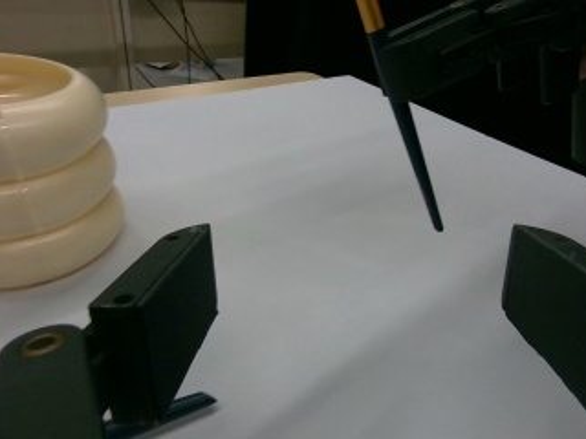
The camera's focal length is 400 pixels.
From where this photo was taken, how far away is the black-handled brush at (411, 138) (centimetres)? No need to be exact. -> 17
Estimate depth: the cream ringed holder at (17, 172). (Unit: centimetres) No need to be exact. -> 19
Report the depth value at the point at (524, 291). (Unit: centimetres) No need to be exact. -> 9
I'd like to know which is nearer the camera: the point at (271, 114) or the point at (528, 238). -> point at (528, 238)
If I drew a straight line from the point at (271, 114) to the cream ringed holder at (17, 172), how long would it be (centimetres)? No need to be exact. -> 32
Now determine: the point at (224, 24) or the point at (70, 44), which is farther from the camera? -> point at (224, 24)
